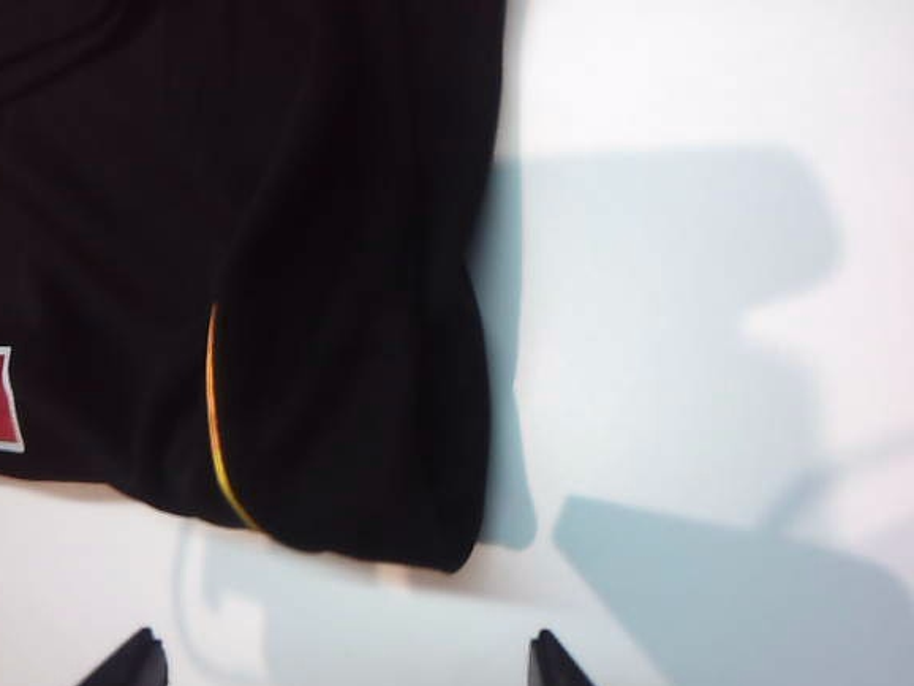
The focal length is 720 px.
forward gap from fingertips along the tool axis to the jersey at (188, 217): 13.2cm
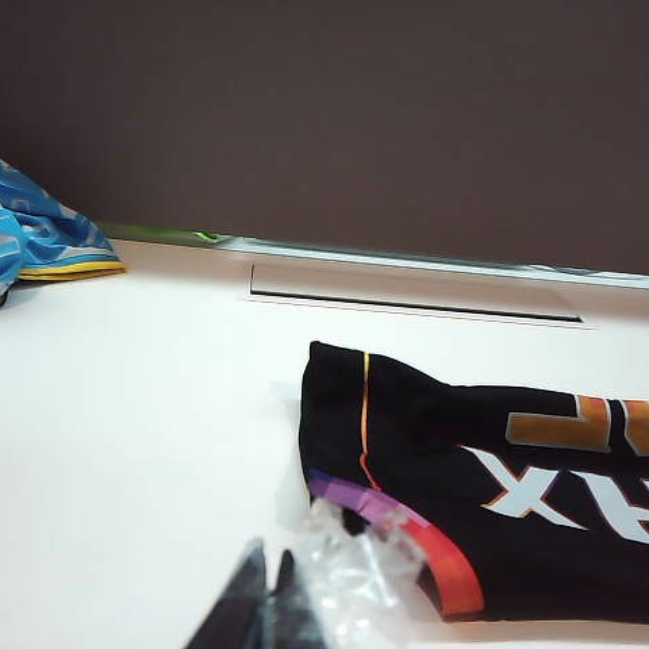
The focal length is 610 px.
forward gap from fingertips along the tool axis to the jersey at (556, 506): 22.0cm
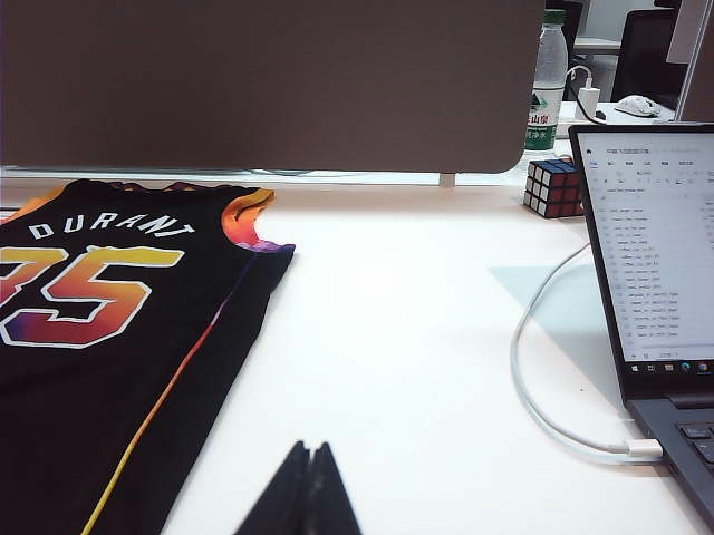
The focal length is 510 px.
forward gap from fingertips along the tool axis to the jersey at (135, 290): 32.1cm
